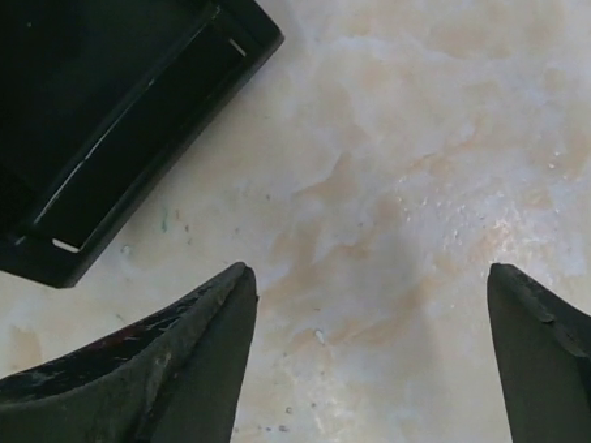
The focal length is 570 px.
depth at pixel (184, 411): 3.9 inches
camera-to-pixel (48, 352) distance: 9.6 inches
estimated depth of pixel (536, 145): 8.4 inches
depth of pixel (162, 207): 9.4 inches
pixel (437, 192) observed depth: 8.7 inches
